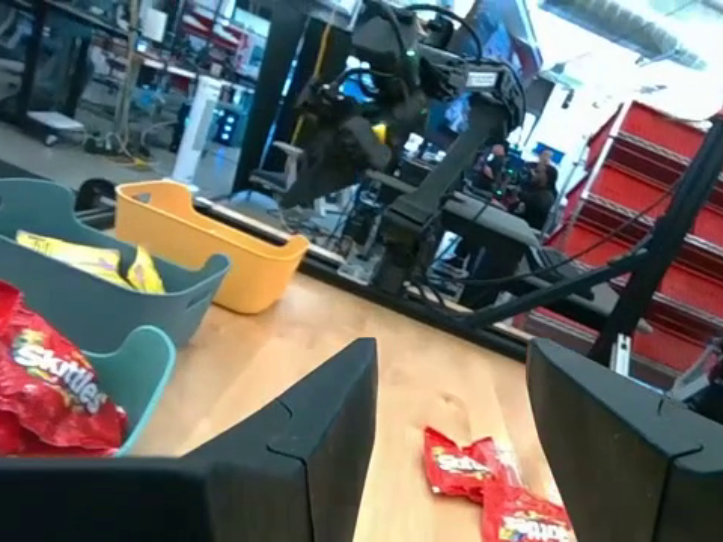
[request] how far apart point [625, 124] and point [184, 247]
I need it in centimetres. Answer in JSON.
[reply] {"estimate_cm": 249.8}
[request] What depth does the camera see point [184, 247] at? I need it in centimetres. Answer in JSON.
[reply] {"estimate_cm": 53.0}
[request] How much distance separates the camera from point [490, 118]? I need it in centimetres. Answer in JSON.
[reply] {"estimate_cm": 77.5}
